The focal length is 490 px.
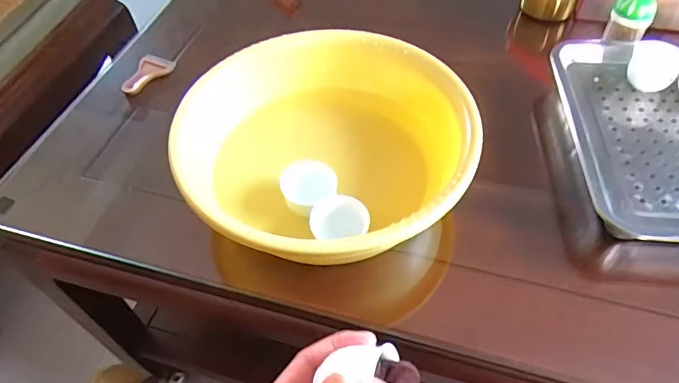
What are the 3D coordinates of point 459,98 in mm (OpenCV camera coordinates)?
(121, -93, 491)

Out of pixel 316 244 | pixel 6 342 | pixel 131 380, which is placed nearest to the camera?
pixel 316 244

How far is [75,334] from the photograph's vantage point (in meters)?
1.087

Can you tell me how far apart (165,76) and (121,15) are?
733mm

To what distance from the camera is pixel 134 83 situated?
2.173ft

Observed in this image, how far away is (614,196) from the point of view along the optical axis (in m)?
0.482

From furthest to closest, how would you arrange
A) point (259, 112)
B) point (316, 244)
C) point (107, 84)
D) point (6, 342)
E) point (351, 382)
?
point (6, 342) > point (107, 84) > point (259, 112) > point (316, 244) > point (351, 382)

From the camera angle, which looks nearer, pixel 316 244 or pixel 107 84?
pixel 316 244

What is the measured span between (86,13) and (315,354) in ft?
3.785

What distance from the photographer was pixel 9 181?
54.7cm

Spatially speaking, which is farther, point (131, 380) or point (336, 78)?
point (131, 380)

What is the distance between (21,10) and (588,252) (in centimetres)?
115.1

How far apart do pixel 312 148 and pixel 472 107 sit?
0.575ft

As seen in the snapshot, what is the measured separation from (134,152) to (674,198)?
63.2cm

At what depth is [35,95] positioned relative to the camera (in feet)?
3.414

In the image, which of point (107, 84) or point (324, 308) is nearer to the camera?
point (324, 308)

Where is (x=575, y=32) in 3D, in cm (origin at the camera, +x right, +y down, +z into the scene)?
(36.3, -24.4, 75.0)

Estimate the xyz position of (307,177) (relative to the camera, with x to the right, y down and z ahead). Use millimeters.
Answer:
(-32, -14, 485)

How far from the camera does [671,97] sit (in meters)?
0.578

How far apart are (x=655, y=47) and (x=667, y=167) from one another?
0.511 feet

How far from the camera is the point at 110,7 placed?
1.227 metres

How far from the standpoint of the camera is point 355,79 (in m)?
0.552

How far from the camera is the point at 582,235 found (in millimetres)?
534
